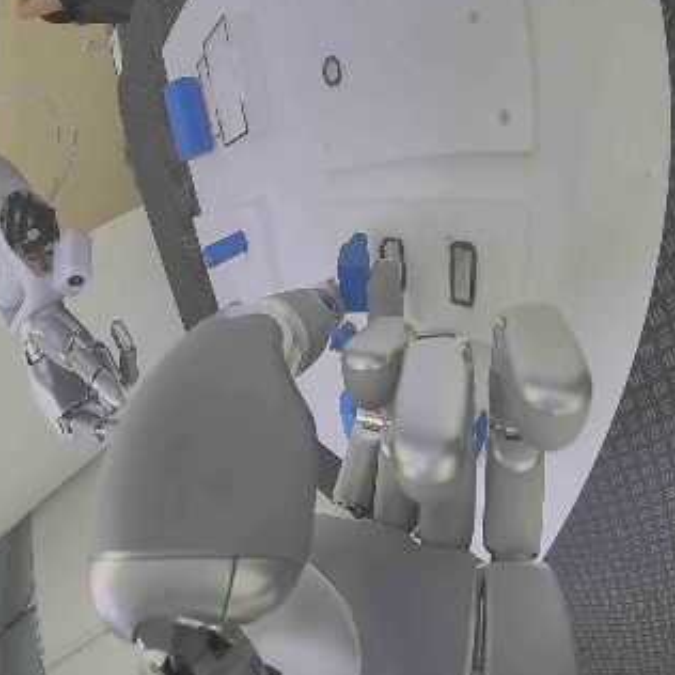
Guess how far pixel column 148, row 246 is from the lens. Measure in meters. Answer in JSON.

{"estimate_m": 1.303}

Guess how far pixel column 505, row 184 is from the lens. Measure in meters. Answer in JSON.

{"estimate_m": 0.095}

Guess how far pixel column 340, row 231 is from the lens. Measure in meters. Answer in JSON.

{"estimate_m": 0.162}

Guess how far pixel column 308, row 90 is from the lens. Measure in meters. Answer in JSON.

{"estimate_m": 0.135}

